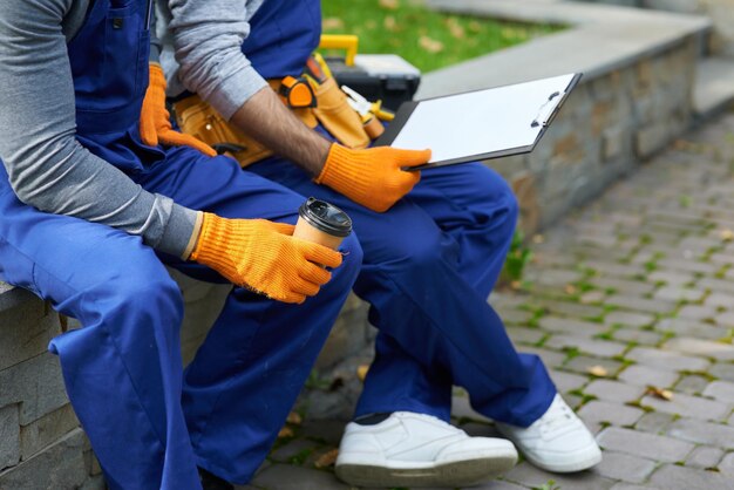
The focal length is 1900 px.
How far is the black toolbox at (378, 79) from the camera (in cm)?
543.1
